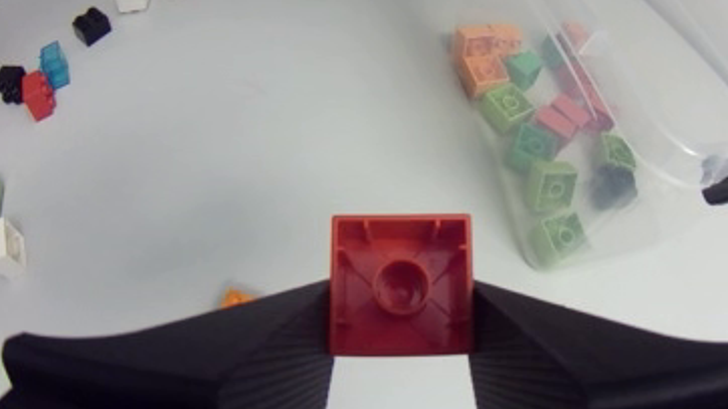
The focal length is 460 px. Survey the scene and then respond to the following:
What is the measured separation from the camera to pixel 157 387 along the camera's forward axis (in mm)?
43

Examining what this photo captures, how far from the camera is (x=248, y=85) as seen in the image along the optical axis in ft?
1.209

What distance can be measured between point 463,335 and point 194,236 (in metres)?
0.246

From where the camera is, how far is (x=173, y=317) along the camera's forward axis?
0.881 ft

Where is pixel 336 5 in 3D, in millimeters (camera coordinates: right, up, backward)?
(-31, 201, -435)

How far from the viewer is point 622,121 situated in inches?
6.20

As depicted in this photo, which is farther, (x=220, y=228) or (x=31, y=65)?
(x=31, y=65)

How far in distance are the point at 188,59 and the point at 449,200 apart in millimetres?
262

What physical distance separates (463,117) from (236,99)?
0.622 ft

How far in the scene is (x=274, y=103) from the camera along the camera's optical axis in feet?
1.184

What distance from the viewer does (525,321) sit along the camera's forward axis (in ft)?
0.219

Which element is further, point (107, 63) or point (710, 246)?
point (107, 63)

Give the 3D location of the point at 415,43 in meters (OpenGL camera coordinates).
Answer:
(0.047, 0.152, -0.413)

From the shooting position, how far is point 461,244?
0.099 meters

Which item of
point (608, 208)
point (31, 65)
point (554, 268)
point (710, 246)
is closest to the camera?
point (608, 208)

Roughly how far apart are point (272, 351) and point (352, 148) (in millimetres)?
288

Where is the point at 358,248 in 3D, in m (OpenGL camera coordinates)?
(-0.001, -0.010, -0.100)

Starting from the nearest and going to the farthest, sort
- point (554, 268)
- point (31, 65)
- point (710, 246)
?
1. point (554, 268)
2. point (710, 246)
3. point (31, 65)

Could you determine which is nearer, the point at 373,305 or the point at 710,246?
the point at 373,305

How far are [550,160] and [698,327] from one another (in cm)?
20.3

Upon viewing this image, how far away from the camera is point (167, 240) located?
0.294 m

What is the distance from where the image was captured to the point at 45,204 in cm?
29.6

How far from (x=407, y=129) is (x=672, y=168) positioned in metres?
0.235
